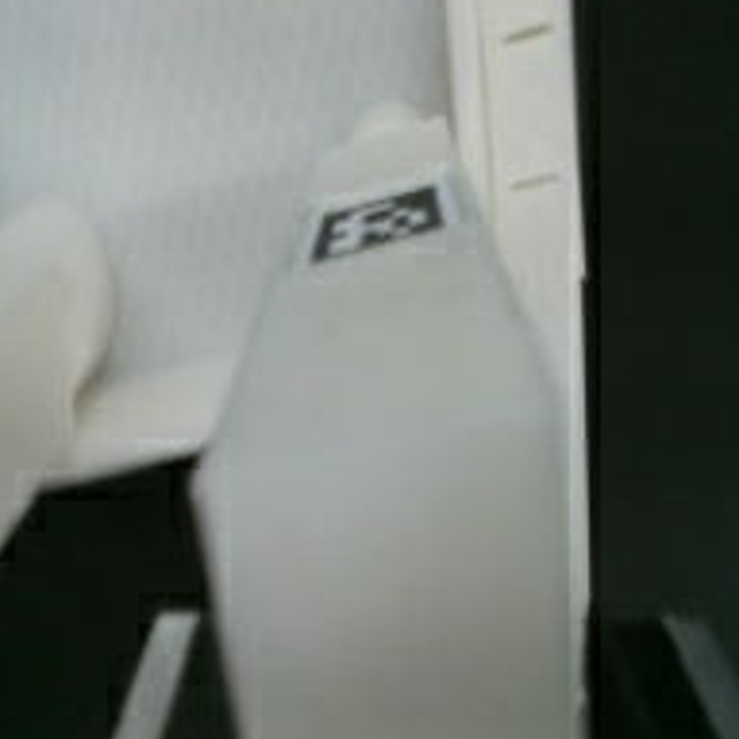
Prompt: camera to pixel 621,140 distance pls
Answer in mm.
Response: ~171mm

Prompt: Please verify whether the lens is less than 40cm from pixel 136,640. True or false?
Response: True

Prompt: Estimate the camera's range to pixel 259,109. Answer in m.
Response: ~0.17m

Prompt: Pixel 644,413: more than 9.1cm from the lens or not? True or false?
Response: True

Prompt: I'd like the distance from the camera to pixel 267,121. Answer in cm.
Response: ~17cm

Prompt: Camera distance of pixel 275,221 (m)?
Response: ~0.18m

